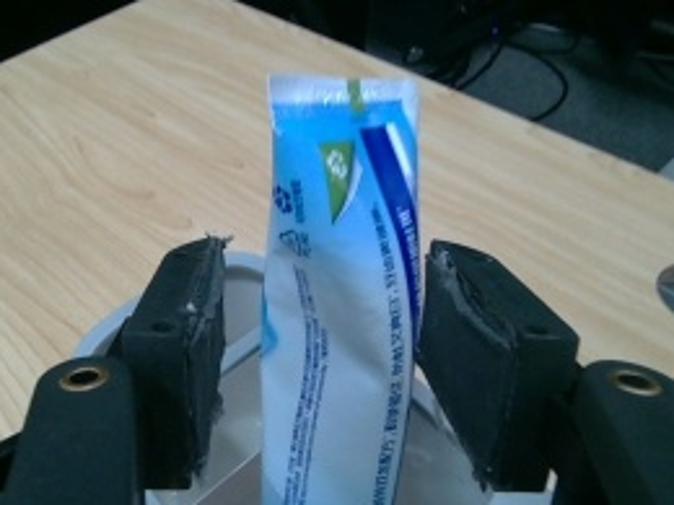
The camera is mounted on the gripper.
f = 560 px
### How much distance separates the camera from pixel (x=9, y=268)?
12.7 in.

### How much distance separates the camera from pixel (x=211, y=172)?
15.1 in.

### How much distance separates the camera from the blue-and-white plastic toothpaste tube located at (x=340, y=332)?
5.2 in.

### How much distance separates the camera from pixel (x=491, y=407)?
3.2 in.

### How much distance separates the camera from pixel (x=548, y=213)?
14.4 in.

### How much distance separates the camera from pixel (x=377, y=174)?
5.1 in.

